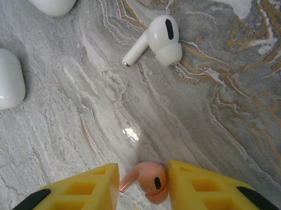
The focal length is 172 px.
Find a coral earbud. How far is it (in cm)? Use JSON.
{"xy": [151, 181], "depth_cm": 8.6}
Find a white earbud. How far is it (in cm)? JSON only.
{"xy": [153, 41], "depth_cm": 7.9}
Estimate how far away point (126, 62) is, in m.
0.093
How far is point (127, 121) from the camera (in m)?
0.102
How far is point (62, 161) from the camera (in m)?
0.128
